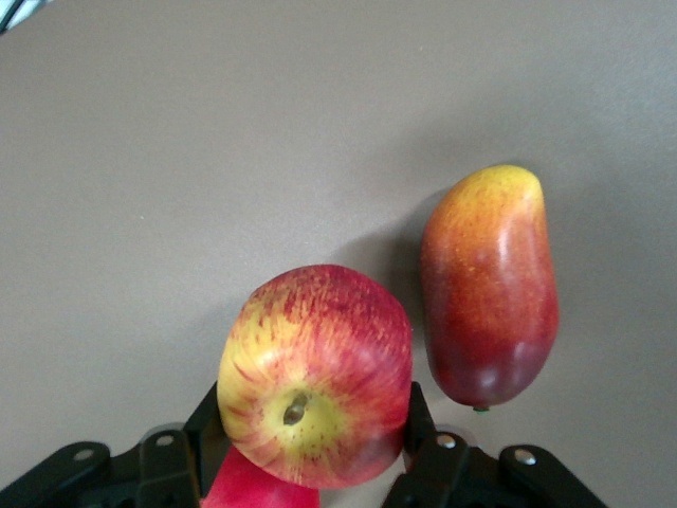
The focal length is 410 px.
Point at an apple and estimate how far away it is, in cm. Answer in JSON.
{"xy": [313, 383], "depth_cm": 11.9}
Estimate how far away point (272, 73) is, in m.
0.244
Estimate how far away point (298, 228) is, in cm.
25.1
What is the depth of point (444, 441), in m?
0.113
